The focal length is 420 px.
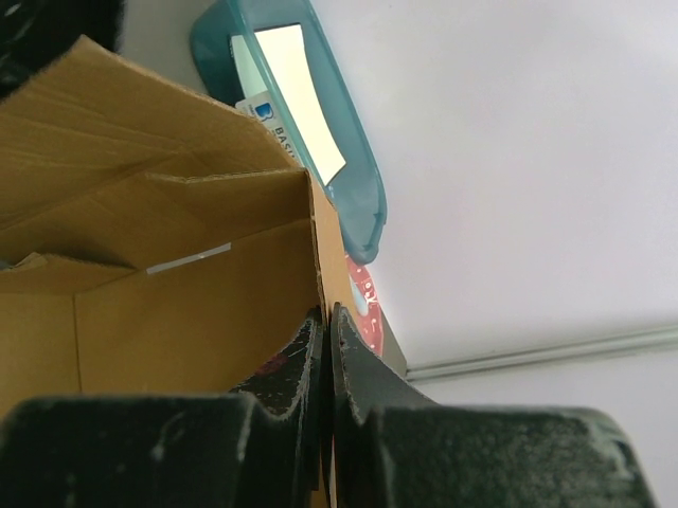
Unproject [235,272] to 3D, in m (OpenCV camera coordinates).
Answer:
(-0.052, 0.008, 0.211)

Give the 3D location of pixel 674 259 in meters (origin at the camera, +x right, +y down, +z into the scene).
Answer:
(0.534, 0.003, 0.653)

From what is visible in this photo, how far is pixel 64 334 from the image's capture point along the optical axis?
0.758ft

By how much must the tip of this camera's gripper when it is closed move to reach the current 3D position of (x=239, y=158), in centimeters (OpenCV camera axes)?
(-3.4, -5.8, 0.9)

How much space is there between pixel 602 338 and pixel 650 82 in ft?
1.438

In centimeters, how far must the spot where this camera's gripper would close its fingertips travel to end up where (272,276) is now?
6.3

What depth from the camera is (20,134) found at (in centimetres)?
11.5

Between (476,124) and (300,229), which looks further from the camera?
(476,124)

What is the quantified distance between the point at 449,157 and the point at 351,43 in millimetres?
222

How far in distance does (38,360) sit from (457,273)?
2.127ft

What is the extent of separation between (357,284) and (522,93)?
1.189 feet

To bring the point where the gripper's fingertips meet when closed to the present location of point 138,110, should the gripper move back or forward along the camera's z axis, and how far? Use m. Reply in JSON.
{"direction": "back", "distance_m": 0.029}

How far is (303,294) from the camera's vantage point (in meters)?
0.194

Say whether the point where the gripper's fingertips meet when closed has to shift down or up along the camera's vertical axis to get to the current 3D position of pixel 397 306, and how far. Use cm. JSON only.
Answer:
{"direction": "down", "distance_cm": 7.5}

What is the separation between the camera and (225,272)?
0.213 meters

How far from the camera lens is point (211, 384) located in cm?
20.1

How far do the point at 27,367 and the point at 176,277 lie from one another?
8.6 centimetres

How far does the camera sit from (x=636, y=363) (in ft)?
2.278

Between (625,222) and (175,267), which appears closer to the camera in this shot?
(175,267)

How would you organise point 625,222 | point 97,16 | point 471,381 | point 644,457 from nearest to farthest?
point 97,16 < point 644,457 < point 625,222 < point 471,381

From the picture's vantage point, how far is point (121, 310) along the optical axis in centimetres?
23.1

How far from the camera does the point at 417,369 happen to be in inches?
34.57

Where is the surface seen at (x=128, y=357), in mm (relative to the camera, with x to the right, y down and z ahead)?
(-114, 54, 224)

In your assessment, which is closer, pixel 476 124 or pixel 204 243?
pixel 204 243

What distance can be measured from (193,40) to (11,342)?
34.6cm

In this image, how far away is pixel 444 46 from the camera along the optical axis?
22.32 inches

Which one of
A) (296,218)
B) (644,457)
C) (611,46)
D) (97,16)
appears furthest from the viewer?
(644,457)
